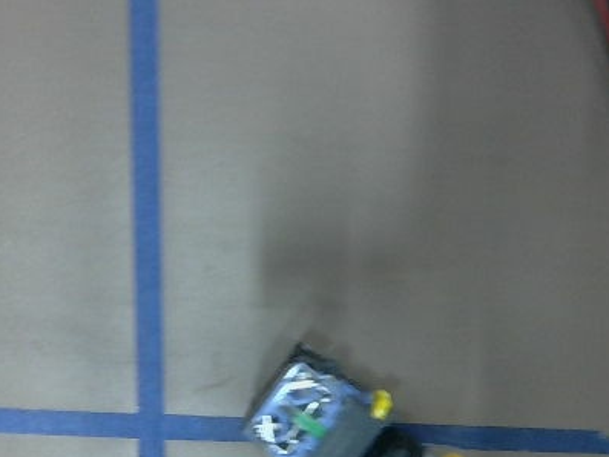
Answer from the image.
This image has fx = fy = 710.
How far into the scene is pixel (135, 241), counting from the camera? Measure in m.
About 0.266 metres
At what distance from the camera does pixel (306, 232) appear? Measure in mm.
About 265 millimetres
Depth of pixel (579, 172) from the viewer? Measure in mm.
About 260 millimetres
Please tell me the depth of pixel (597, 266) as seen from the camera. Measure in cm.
About 26.4 centimetres
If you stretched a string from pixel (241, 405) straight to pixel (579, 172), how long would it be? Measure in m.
About 0.155 metres
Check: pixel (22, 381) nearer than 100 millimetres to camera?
No
